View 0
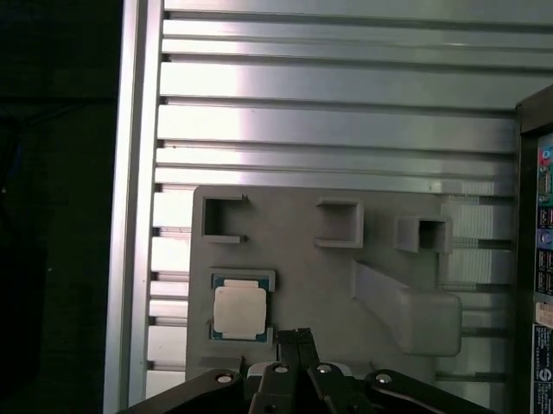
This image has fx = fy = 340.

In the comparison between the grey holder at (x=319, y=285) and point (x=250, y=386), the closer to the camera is point (x=250, y=386).
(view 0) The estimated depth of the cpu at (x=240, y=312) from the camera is 0.284 m.
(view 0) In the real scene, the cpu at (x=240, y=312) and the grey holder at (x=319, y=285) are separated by 0.072 m, point to point.
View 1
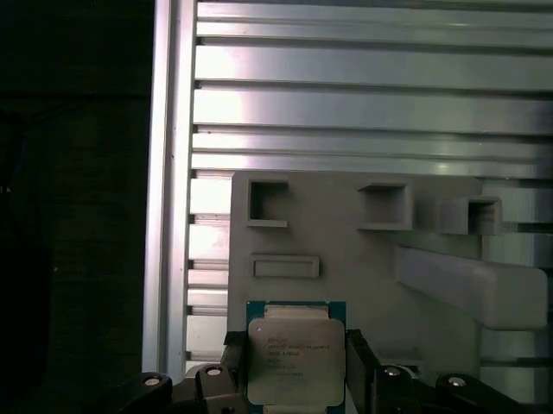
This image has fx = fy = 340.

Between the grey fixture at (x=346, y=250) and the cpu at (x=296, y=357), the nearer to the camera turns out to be the cpu.
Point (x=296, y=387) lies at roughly 0.149 m from the camera.
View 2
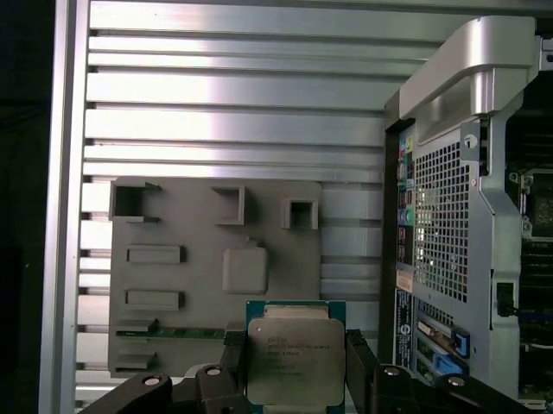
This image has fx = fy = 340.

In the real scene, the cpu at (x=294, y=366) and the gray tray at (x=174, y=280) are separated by 0.237 m, point to point.
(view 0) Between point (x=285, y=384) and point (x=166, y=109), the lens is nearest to point (x=285, y=384).
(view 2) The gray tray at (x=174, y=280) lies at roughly 0.357 m from the camera.
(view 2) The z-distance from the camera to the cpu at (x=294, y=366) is 0.149 m.
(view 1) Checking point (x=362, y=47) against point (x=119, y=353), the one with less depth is point (x=362, y=47).
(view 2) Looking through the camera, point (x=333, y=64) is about 0.371 m away.
